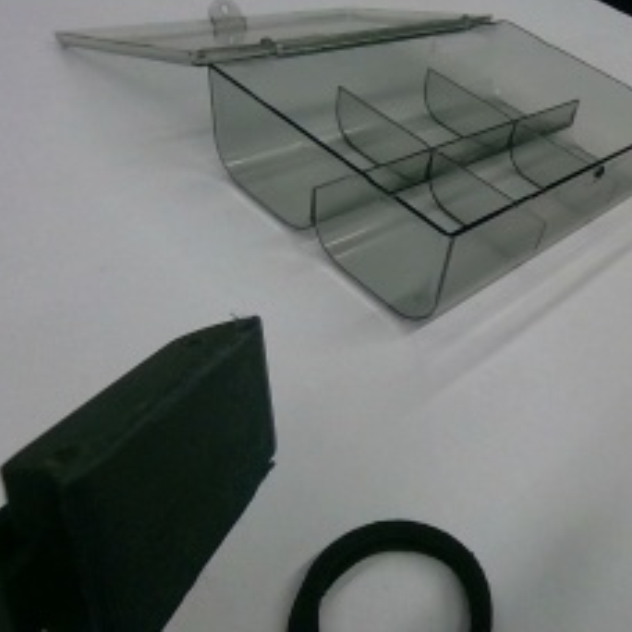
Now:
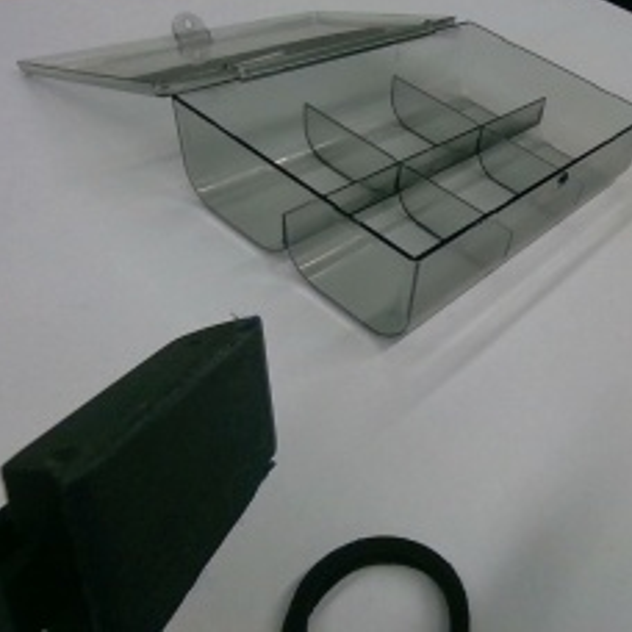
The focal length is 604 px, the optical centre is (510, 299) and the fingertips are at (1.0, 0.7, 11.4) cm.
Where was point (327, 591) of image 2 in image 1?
[340, 575]
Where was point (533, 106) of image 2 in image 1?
[567, 107]
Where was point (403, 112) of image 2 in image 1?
[435, 106]
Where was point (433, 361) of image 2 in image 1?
[459, 348]
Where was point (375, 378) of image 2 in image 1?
[398, 361]
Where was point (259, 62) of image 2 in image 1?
[297, 40]
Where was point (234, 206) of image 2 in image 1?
[262, 182]
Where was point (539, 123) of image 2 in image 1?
[570, 126]
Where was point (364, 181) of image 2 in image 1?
[393, 165]
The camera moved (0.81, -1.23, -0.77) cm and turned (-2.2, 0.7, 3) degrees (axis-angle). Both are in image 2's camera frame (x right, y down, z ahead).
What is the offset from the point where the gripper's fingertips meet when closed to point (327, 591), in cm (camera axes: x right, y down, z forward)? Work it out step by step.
In image 1: (340, 575)
Lens distortion: small
Corrected for the turn = (340, 575) rotated by (2.2, -0.7, -3) degrees = (349, 557)
Disparity in y = 557 - 591 = -34 px
Pixels from centre = 557 - 299 = 258 px
Depth = (focal length * move down - pixels from centre * move ahead) / disparity = (604 * (-1.23) - 258 * (-0.77)) / (-34) = (-742.92 - (-198.66)) / (-34) = -544.26 / (-34) = 16.0 cm
Right of the camera = (x - centre x) * depth / focal length = (327 - 510) * 16.0 / 604 = -4.8 cm
Down from the camera = (y - centre y) * depth / focal length = (591 - 299) * 16.0 / 604 = 7.7 cm
Offset = (right, down, depth) - fingertips = (-4.8, 7.7, 16.0) - (1.0, 0.7, 11.4) = (-5.8, 7.0, 4.6) cm
Between the fingers? no
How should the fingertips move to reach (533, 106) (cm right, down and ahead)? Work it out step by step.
In image 1: (567, 107)
Lens distortion: small
Corrected for the turn = (567, 107) rotated by (2.2, -0.7, -3) degrees = (549, 79)
Disparity in y = 79 - 106 = -27 px
Pixels from centre = 79 - 299 = -220 px
Depth = (focal length * move down - pixels from centre * move ahead) / disparity = (604 * (-1.23) - (-220) * (-0.77)) / (-27) = (-742.92 - 169.4) / (-27) = -912.32 / (-27) = 33.8 cm
Right of the camera = (x - centre x) * depth / focal length = (533 - 510) * 33.8 / 604 = 1.3 cm
Down from the camera = (y - centre y) * depth / focal length = (106 - 299) * 33.8 / 604 = -10.8 cm
Offset = (right, down, depth) - fingertips = (1.3, -10.8, 33.8) - (1.0, 0.7, 11.4) = (0.3, -11.5, 22.4) cm
Between the fingers? no
